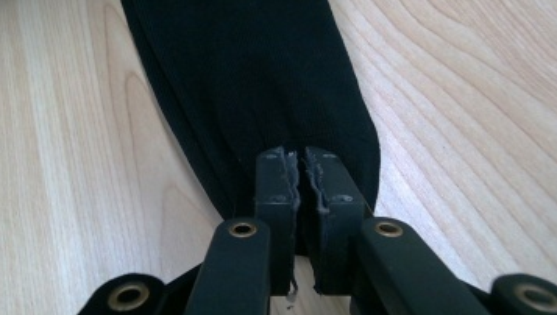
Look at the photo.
Tell me the distance from the camera to the sock at column 250, row 66. -> 4.7 in
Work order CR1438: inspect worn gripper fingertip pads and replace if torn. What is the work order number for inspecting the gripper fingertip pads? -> CR1438
Would you say the spot at pixel column 411, row 244 lies more than 2 in from where the camera is? -> yes
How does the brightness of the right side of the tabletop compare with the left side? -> The right side looks brighter and paler than the left.
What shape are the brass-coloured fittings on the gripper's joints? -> They are round rings with a hole in the centre.
So how far is the spot at pixel column 85, row 264 from the sock at column 250, row 66? -> 3.6 in
Would the spot at pixel column 395, row 103 be more than 9 in from the camera in this shot? -> no
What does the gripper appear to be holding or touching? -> Possibly the end of some dark fabric
